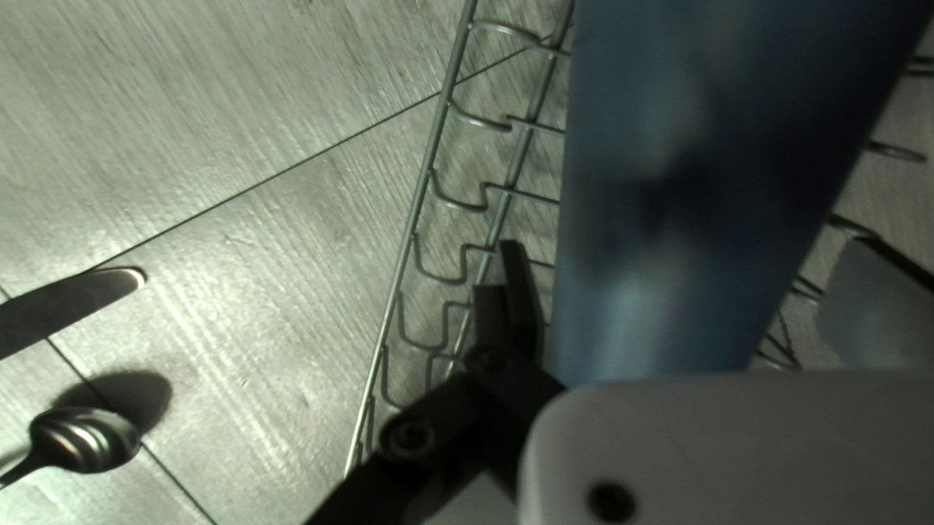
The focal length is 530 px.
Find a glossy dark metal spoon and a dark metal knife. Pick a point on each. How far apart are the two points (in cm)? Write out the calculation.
Glossy dark metal spoon: pixel (85, 440), depth ≈ 23.6 cm
Dark metal knife: pixel (60, 303), depth ≈ 22.9 cm
Difference in the image plane ≈ 6.3 cm
Depth difference = 23.6 − 22.9 = 0.7 cm
Straight-line distance = √(difference in the image plane² + depth difference²) = √(6.3² + 0.7²) = 6.3 cm
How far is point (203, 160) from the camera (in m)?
0.211
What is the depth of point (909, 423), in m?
0.075
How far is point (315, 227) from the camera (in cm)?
22.3
